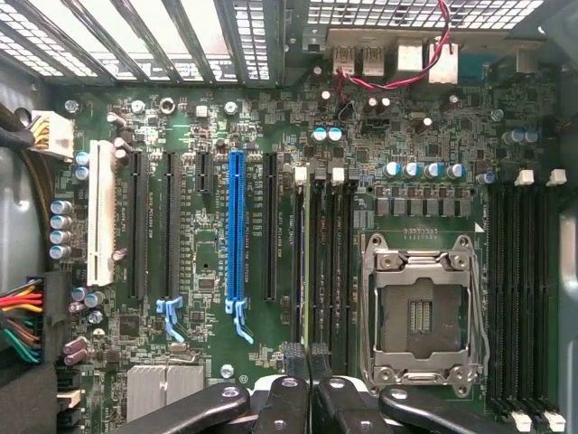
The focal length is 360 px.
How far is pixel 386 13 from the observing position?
0.589ft

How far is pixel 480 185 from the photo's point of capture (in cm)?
22.8

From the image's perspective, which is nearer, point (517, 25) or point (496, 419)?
point (517, 25)

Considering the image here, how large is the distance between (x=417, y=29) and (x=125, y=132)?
0.18m

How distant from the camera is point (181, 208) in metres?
0.23

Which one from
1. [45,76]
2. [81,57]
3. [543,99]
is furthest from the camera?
[543,99]

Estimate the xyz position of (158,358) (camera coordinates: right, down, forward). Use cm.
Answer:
(-8.2, 8.6, 22.3)

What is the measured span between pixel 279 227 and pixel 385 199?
6.8cm

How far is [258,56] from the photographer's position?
18.3cm

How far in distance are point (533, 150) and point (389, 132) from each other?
9.5cm

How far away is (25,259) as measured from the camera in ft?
0.68

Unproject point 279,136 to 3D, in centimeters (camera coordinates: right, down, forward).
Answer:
(-0.6, -5.4, 22.6)

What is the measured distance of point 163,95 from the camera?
22.5 cm

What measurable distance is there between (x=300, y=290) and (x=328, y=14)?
6.16 inches

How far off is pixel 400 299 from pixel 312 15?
171 mm

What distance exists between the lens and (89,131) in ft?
0.73

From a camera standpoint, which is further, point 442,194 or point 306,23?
point 442,194

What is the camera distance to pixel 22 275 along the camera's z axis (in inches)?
8.05

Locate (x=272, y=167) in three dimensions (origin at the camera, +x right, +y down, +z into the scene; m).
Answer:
(-0.010, -0.033, 0.218)

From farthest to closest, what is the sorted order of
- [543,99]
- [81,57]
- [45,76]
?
[543,99]
[45,76]
[81,57]

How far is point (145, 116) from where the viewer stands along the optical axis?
225mm

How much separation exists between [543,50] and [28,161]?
0.31 metres

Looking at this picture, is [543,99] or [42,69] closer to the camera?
[42,69]
